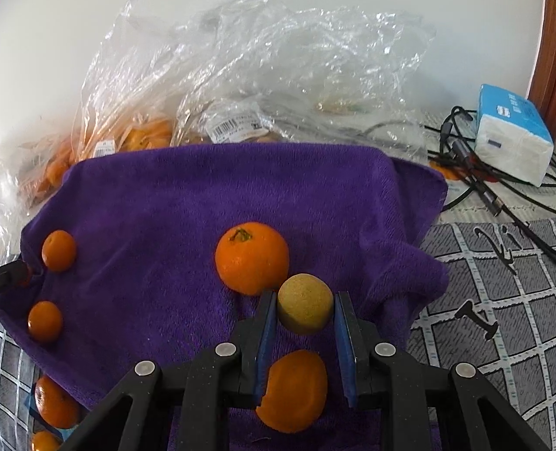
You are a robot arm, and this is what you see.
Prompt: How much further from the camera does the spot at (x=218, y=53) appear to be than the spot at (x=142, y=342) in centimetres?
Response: 10.5 cm.

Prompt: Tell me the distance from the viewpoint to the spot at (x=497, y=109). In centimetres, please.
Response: 18.4 cm.

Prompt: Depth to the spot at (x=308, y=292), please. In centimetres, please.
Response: 11.0 cm.

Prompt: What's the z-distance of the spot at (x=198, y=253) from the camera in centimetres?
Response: 18.1 cm.

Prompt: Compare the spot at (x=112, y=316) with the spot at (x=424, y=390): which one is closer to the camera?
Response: The spot at (x=424, y=390).

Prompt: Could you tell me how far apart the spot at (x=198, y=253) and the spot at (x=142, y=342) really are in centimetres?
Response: 7.3 cm.

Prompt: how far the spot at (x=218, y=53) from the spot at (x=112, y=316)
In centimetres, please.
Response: 27.4 cm.

